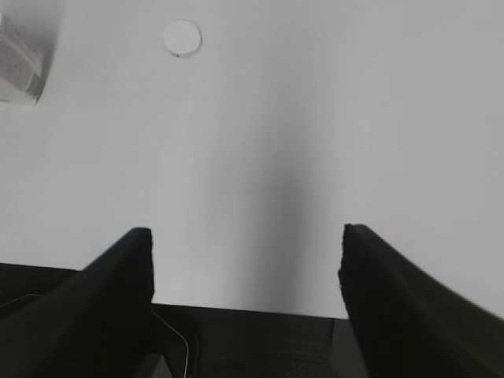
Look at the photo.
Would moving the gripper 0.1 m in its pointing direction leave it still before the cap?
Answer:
yep
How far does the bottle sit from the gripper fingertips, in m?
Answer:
Estimated at 0.319 m.
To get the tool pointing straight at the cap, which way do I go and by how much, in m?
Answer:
Jog 0.065 m left and 0.036 m up.
